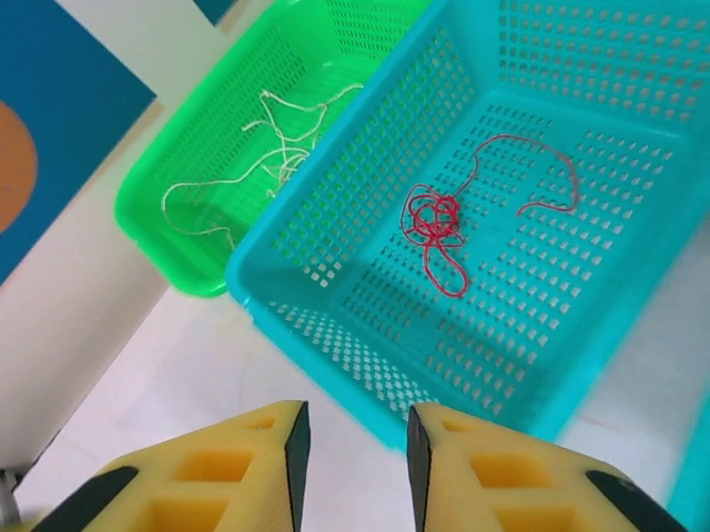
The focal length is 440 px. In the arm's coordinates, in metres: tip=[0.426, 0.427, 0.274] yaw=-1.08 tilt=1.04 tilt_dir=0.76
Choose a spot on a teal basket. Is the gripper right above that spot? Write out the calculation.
Teal basket: at (597, 80)
Where the gripper would land: (508, 482)
Gap right in the picture ≈ 0.125 m
Gap up in the picture ≈ 0.296 m
Picture right, in the arm's axes = (cos(yaw), sin(yaw)) = (cos(-1.08), sin(-1.08)) = (0.471, -0.882)
Picture up, in the arm's axes = (-sin(yaw), cos(yaw)) = (0.882, 0.471)
Move = gap right × picture right + gap up × picture up = 0.125 × (0.471, -0.882) + 0.296 × (0.882, 0.471) = (0.320, 0.029) m
New position = tip + move = (0.426, 0.427) + (0.320, 0.029) = (0.746, 0.456) m
Length of the move = √(0.320² + 0.029²) = 0.321 m
Lined up (within 0.02 m)? 0.321 ≥ 0.02, so no
